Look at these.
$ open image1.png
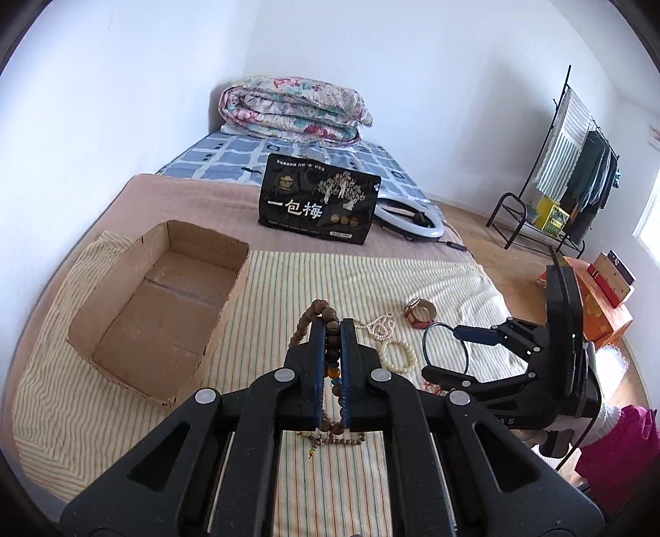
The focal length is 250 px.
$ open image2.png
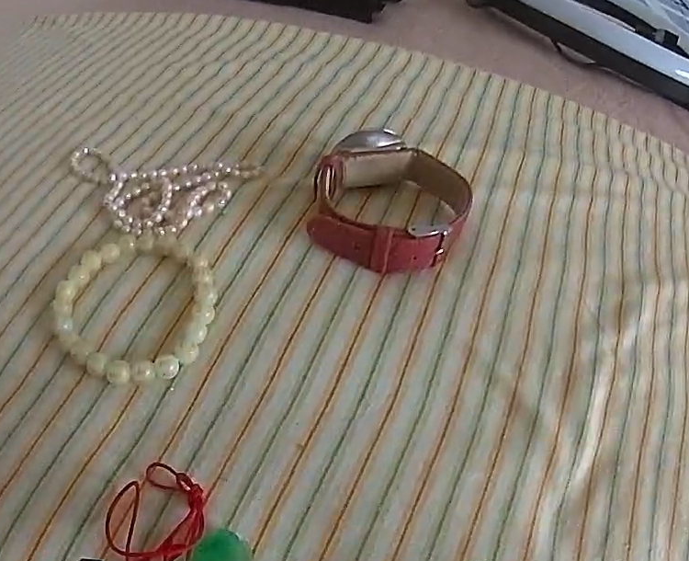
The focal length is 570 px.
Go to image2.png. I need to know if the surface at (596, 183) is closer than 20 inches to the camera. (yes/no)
Yes
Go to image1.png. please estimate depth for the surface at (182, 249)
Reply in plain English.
Looks like 15.0 inches.
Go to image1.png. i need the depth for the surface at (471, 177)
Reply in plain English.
Somewhere near 72.5 inches.
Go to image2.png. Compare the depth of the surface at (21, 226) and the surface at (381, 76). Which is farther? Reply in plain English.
I'd go with the surface at (381, 76).
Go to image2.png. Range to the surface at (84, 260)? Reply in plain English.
The surface at (84, 260) sits about 7.4 inches away.
